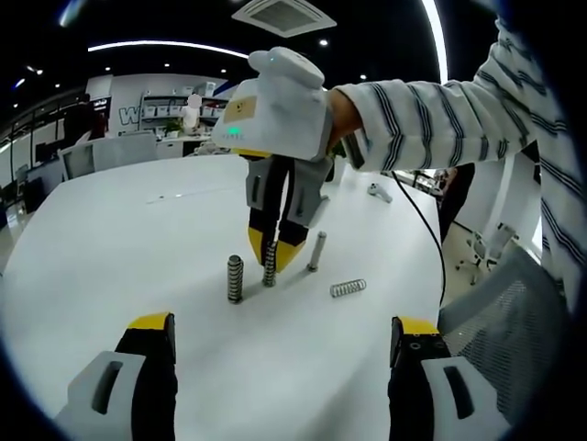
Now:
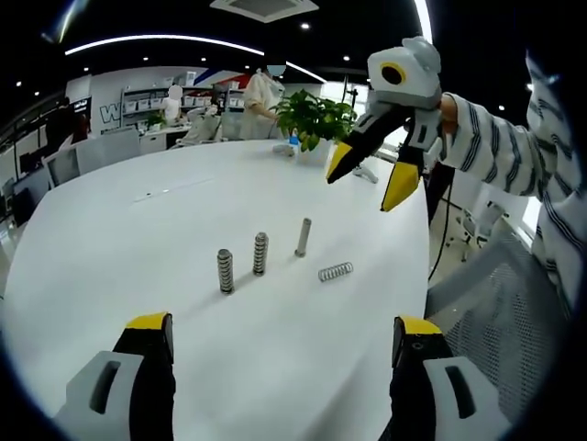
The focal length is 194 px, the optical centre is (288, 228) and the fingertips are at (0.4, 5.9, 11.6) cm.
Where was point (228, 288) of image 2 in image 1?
[236, 296]
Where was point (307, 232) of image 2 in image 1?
[321, 247]
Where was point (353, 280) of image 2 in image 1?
[365, 297]
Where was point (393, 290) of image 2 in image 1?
[404, 308]
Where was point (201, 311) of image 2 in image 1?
[207, 318]
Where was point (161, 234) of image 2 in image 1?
[171, 237]
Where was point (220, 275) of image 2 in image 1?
[229, 282]
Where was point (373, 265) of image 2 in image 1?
[386, 284]
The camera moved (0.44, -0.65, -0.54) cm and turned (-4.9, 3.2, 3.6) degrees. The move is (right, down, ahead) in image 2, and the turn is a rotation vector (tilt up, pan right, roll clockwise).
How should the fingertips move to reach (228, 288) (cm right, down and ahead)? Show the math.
In image 1: (236, 296)
Lens distortion: small
With the camera's turn undone = (236, 296) rotated by (4.9, -3.2, -3.6) degrees = (230, 282)
Parallax in y = 282 - 288 = -6 px, too small to triangulate
Depth ≈ 20.2 cm
Right of the camera ≈ -6.6 cm
Down from the camera ≈ 6.6 cm
From the fingertips = (right, down, depth) - fingertips = (-6.6, 6.6, 20.2) - (0.4, 5.9, 11.6) = (-7.0, 0.7, 8.6) cm
Between the fingers? no
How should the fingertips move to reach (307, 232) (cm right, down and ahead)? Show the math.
In image 1: (321, 247)
Lens distortion: small
With the camera's turn undone = (321, 247) rotated by (4.9, -3.2, -3.6) degrees = (310, 229)
Parallax in x = 310 - 307 = 3 px, too small to triangulate
Depth ≈ 26.5 cm
Right of the camera = (x - centre x) · depth / focal length = (307 - 288) · 26.5 / 194 = 2.6 cm
Down from the camera = (y - centre y) · depth / focal length = (232 - 228) · 26.5 / 194 = 0.5 cm
From the fingertips = (right, down, depth) - fingertips = (2.6, 0.5, 26.5) - (0.4, 5.9, 11.6) = (2.2, -5.4, 14.9) cm
Between the fingers? no
